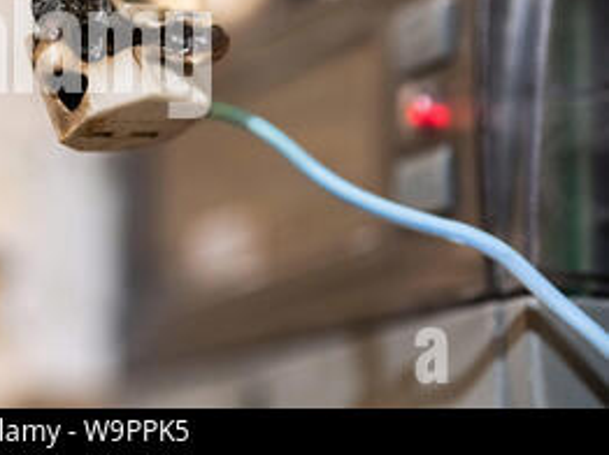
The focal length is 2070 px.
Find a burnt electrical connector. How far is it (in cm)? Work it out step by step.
Location: (119, 68)
Edges: (31, 47), (208, 89)
Apparent size = √((208 - 31)² + (89 - 47)²) = 182 px
Actual size ≈ 1.9 cm
Depth = focal length · actual size / apparent size = 2070 · 1.9 / 182 = 21.6 cm
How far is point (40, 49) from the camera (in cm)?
21.8
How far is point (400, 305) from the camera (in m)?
0.265
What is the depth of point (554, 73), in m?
0.244
